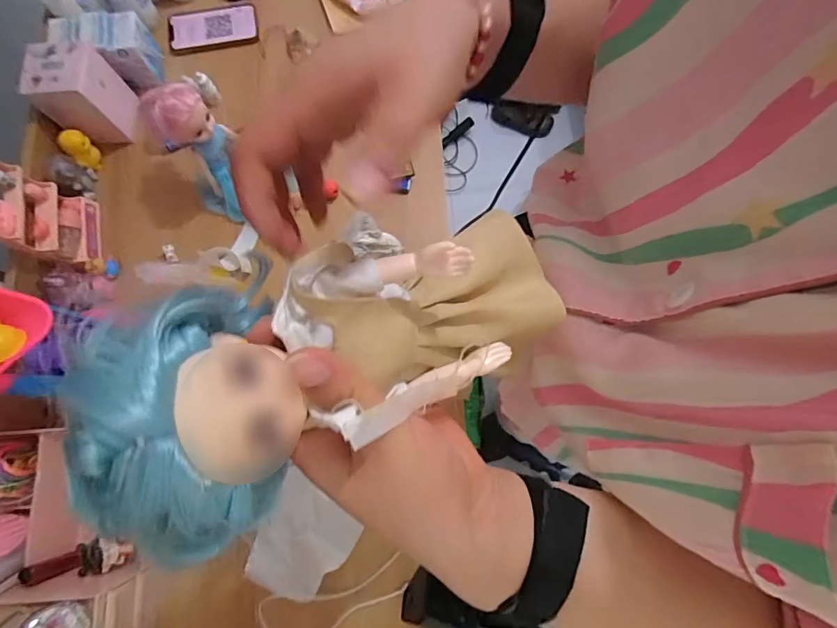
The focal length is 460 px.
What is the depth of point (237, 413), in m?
0.175
